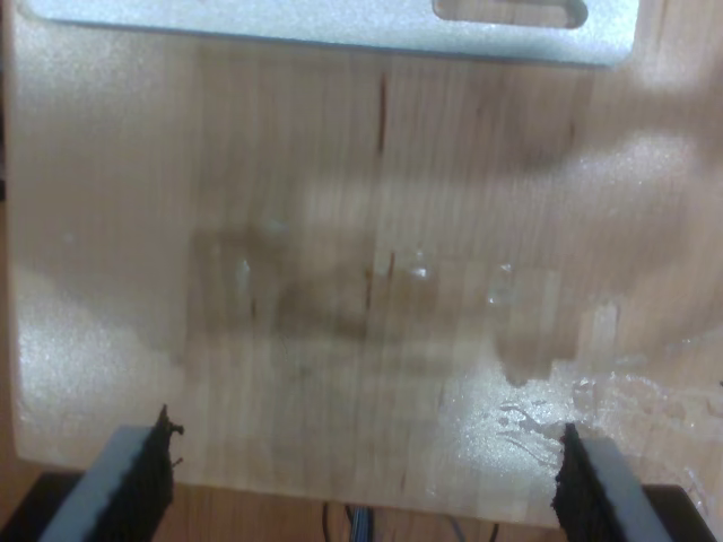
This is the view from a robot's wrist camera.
Need depth of the wooden board at (340, 283) from the camera.

6.6 inches

Which object has the greater depth, pixel (355, 523) or pixel (489, 88)?

Pixel (355, 523)

Checking: how far is the metal bracket at (340, 27) from my camera right now?

6.0 inches

Length of the straight line joining the metal bracket at (340, 27) and the wooden board at (340, 283)?

2.3 inches

From this vantage point, how far off is pixel (555, 99)?

6.1 inches

What's the camera depth reading for pixel (546, 129)?

6.2 inches

Q: distance between pixel (355, 523) and pixel (206, 475)?

1.7 inches

